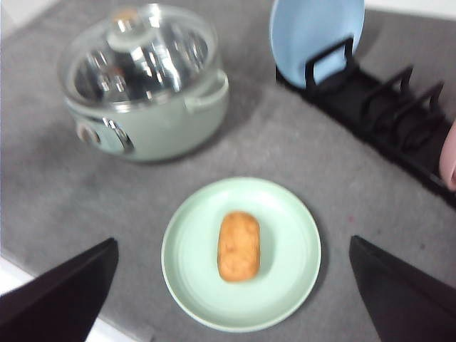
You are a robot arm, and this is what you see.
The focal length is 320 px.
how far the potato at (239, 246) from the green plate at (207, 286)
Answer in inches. About 3 in
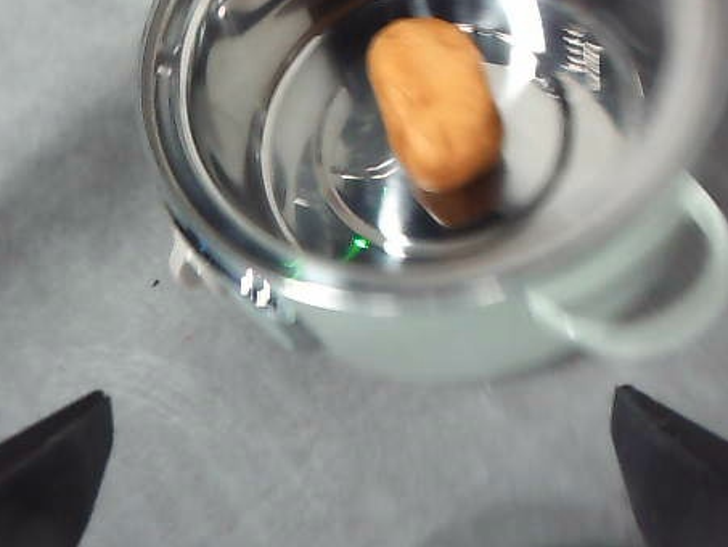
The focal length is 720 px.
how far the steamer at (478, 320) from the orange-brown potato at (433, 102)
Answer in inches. About 4 in
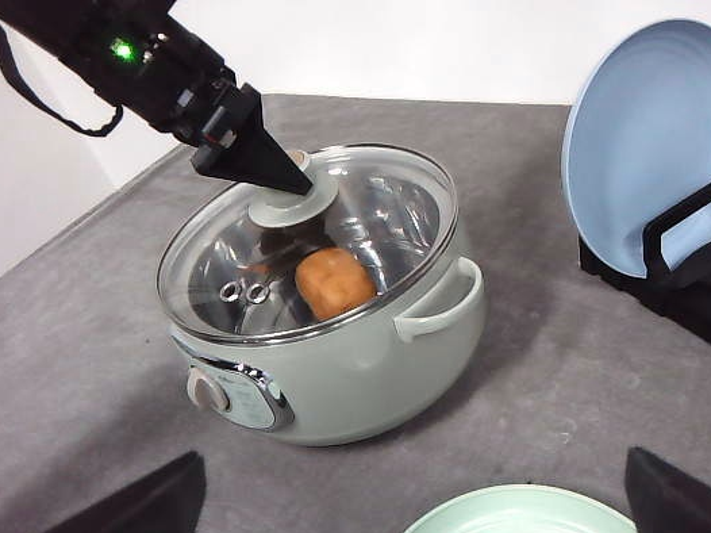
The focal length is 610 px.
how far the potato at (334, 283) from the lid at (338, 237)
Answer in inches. About 3 in
